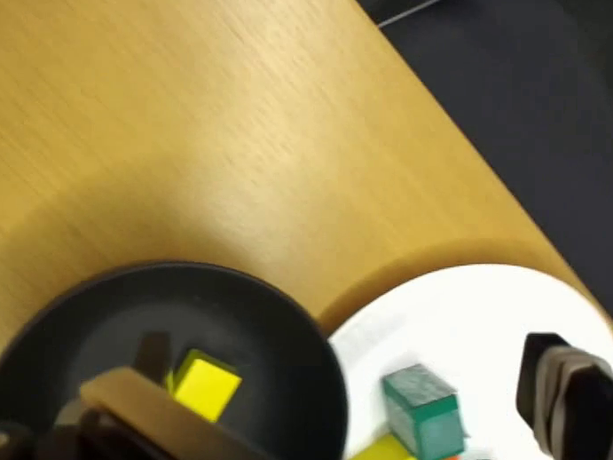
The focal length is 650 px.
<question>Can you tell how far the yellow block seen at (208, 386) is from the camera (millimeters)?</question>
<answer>~324 mm</answer>
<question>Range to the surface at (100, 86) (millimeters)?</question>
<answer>~304 mm</answer>
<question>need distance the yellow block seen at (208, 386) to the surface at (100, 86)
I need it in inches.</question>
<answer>~6.2 in</answer>
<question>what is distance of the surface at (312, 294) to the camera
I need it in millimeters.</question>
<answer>~363 mm</answer>
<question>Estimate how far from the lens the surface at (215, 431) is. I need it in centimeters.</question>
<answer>~10.0 cm</answer>
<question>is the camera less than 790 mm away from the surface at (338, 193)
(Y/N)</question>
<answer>Y</answer>
